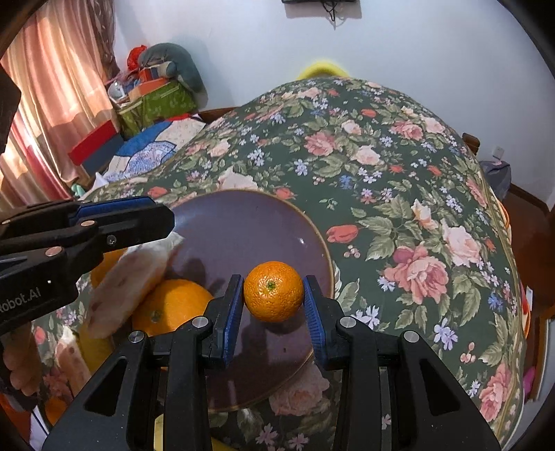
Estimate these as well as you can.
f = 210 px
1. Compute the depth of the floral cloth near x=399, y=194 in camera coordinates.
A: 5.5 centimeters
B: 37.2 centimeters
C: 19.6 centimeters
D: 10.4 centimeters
C
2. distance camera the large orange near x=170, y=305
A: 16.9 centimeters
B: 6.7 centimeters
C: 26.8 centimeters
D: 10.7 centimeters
D
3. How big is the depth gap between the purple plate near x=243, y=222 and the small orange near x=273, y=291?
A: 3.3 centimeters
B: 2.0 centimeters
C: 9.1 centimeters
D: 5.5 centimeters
C
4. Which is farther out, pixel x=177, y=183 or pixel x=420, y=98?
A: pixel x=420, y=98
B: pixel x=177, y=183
A
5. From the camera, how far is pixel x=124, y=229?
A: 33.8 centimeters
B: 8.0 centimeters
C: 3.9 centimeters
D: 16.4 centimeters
B
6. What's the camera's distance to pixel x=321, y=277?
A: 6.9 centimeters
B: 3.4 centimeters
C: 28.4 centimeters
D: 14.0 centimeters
D
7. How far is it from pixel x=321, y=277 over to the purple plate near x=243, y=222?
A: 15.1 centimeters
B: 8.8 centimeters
B
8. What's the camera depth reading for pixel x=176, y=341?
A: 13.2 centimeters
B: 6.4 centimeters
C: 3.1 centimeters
B
